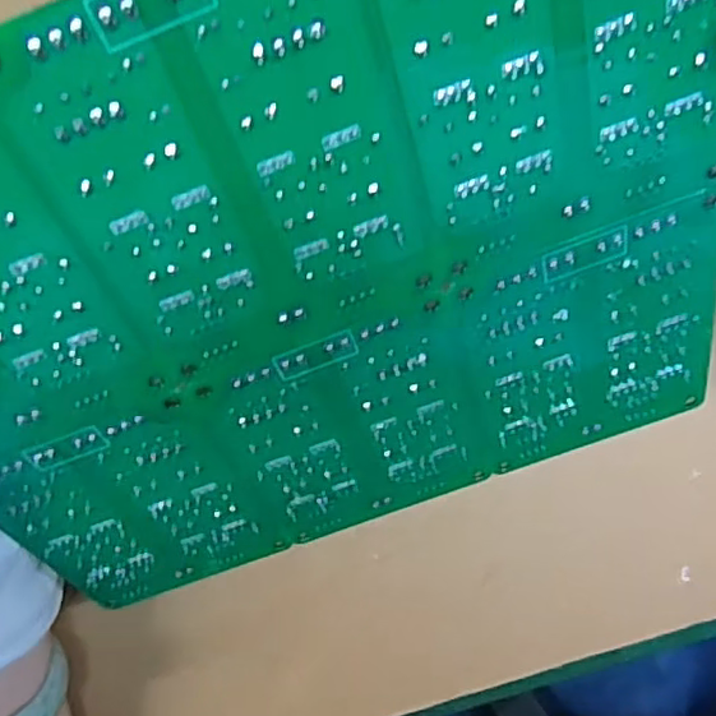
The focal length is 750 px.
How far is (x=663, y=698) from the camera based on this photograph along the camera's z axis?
1.259 feet

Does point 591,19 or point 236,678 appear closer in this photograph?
point 591,19

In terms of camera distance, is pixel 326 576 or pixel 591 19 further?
pixel 326 576

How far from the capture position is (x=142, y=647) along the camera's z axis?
0.927ft

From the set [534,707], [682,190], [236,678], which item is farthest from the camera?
[534,707]

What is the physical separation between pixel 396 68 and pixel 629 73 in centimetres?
4.9

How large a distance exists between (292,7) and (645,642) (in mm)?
268

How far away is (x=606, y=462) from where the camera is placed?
0.294 m

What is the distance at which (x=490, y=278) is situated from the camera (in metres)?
0.188

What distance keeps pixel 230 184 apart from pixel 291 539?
13.2 centimetres

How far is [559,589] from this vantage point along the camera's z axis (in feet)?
0.962

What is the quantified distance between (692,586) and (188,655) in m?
0.197

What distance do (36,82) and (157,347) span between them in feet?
0.214

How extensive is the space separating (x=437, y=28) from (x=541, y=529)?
0.204 metres

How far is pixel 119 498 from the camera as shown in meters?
0.212

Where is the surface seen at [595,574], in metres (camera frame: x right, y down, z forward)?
(0.092, 0.085, 0.294)

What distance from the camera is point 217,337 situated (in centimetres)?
18.1

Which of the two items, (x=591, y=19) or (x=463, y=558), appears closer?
(x=591, y=19)

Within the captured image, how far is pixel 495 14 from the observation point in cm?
14.6

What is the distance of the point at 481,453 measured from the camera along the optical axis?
239 millimetres

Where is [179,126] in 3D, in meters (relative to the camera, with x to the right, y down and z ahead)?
(-0.035, -0.044, 0.146)

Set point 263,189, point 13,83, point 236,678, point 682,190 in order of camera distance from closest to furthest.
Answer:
point 13,83 < point 263,189 < point 682,190 < point 236,678

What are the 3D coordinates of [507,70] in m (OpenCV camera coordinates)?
(0.029, -0.056, 0.154)
